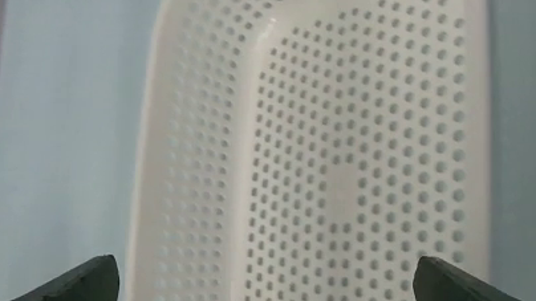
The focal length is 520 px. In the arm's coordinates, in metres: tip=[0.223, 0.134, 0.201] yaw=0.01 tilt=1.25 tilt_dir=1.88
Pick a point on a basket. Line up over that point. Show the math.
Basket: pixel (313, 158)
Where the gripper would land: (492, 297)
Gap right in the picture ≈ -0.112 m
Gap up in the picture ≈ 0.105 m
Picture right, in the arm's axes = (cos(yaw), sin(yaw)) = (cos(0.01), sin(0.01)) = (1.000, 0.010)
Picture up, in the arm's axes = (-sin(yaw), cos(yaw)) = (-0.010, 1.000)
Move = gap right · picture right + gap up · picture up = -0.112 · (1.000, 0.010) + 0.105 · (-0.010, 1.000) = (-0.113, 0.104) m
New position = tip + move = (0.223, 0.134) + (-0.113, 0.104) = (0.110, 0.238) m
Distance to move = √((-0.113)² + 0.104²) = 0.154 m
Lined up to begin with (within 0.02 m)? 0.154 ≥ 0.02, so no
